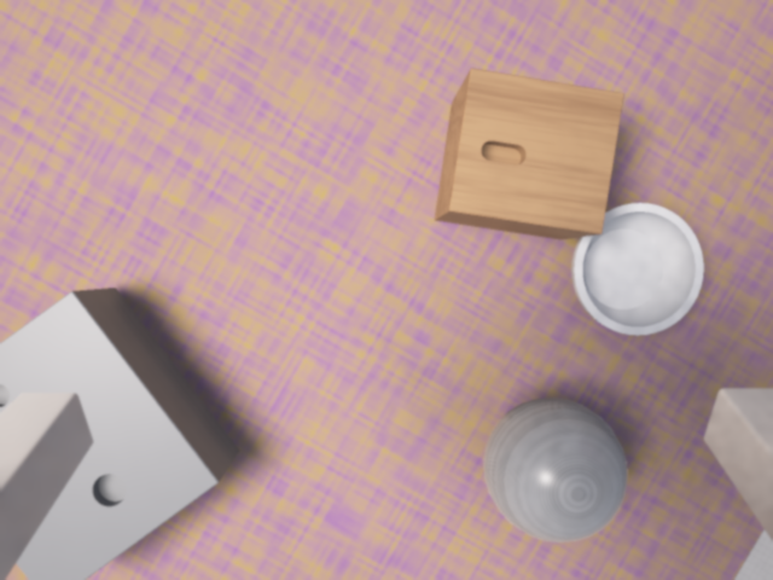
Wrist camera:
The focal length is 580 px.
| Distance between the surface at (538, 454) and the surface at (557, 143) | 0.137 m |
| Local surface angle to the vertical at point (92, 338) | 90 deg |
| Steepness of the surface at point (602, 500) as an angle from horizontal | 22 deg |
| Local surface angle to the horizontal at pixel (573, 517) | 21 deg |
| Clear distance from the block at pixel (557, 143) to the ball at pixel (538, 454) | 0.079 m |
